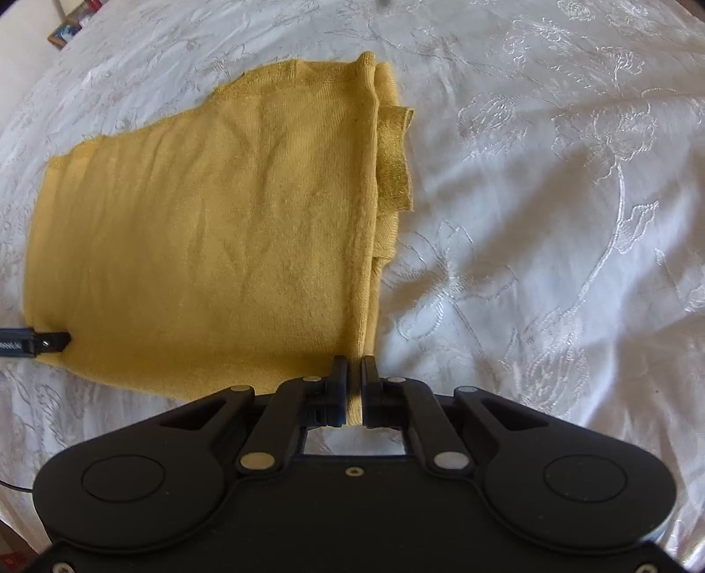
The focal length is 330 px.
Give me the range from the camera to the white floral embroidered cloth at (550, 220). Answer: 5.8 inches
At what distance from the camera does the spot at (247, 199) appear? Answer: 7.1 inches
How far back from the lens is the spot at (538, 203)? Answer: 6.0 inches
Not the pixel distance, the real one: how far is the white floral embroidered cloth at (550, 220) from the spot at (269, 51)? Answer: 10.4 inches
